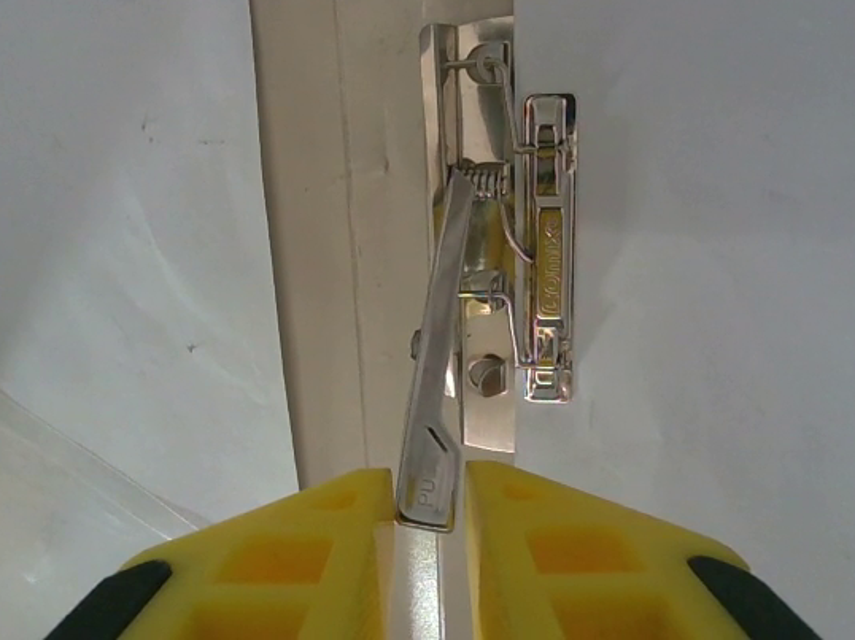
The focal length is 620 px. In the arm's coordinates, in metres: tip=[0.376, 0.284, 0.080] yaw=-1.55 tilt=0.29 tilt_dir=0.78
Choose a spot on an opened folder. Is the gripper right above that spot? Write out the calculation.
Opened folder: pixel (318, 164)
Spot straight below the gripper: (432, 489)
Offset right in the picture ≈ -0.037 m
Offset up in the picture ≈ 0.045 m
Picture right, in the arm's axes = (cos(yaw), sin(yaw)) = (cos(-1.55), sin(-1.55)) = (0.021, -1.000)
Picture up, in the arm's axes = (-sin(yaw), cos(yaw)) = (1.000, 0.021)
Move = offset right * picture right + offset up * picture up = -0.037 * (0.021, -1.000) + 0.045 * (1.000, 0.021) = (0.044, 0.038) m
Target = tip + move = (0.376, 0.284) + (0.044, 0.038) = (0.420, 0.322) m
Distance to move = sqrt(0.044^2 + 0.038^2) = 0.058 m
Lined up (within 0.02 m)? 0.058 >= 0.02, so no
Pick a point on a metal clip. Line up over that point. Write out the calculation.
Metal clip: pixel (545, 251)
Spot straight below the gripper: (432, 489)
Offset right in the picture ≈ 0.016 m
Offset up in the picture ≈ 0.026 m
Picture right, in the arm's axes = (cos(yaw), sin(yaw)) = (cos(-1.55), sin(-1.55)) = (0.021, -1.000)
Picture up, in the arm's axes = (-sin(yaw), cos(yaw)) = (1.000, 0.021)
Move = offset right * picture right + offset up * picture up = 0.016 * (0.021, -1.000) + 0.026 * (1.000, 0.021) = (0.026, -0.015) m
Target = tip + move = (0.376, 0.284) + (0.026, -0.015) = (0.402, 0.269) m
Distance to move = sqrt(0.026^2 + (-0.015)^2) = 0.030 m
Already lined up (within 0.02 m)? 0.030 >= 0.02, so no
